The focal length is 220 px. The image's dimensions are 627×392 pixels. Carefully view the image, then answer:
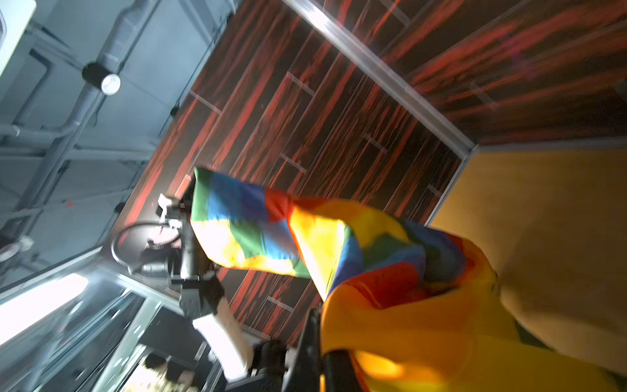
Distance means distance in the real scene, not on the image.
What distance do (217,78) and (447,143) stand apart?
0.882 m

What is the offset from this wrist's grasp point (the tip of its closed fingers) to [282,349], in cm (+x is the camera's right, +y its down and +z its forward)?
(-9.5, 33.0, 47.4)

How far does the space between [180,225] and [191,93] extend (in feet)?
1.512

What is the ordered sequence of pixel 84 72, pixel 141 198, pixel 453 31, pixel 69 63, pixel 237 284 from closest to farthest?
pixel 453 31 → pixel 141 198 → pixel 237 284 → pixel 84 72 → pixel 69 63

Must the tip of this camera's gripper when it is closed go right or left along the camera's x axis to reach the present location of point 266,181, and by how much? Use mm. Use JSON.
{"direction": "left", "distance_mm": 185}

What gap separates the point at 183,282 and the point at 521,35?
0.801 m

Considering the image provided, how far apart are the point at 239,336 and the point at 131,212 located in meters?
0.520

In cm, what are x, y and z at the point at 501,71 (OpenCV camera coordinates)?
(42.4, -26.7, 50.9)

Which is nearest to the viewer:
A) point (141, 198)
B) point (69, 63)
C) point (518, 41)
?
point (518, 41)

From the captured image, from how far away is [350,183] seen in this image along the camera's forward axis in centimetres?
83.6

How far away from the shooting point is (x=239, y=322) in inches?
32.34

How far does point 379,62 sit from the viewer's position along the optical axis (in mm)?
754

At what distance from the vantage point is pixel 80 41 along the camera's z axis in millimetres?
1943

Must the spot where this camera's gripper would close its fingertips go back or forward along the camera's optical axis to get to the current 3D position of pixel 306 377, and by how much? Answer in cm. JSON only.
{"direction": "back", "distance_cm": 3.5}

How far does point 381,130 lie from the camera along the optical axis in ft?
2.731

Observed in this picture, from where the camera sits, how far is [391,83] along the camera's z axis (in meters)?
0.790

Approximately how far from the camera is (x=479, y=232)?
64.3cm

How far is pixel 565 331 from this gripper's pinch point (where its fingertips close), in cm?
57.0

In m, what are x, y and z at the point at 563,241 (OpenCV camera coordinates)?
(0.519, 0.096, 0.464)

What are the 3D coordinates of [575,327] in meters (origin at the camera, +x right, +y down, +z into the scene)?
(0.456, 0.224, 0.388)

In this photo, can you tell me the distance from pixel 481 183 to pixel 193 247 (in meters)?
0.852

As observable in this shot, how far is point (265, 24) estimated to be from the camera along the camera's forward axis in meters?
0.717

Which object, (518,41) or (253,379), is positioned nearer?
(518,41)

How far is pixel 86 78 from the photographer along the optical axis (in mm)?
1775

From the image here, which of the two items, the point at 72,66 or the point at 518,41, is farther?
the point at 72,66

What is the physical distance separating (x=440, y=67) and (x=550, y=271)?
52.6 centimetres

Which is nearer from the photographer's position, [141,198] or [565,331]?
[565,331]
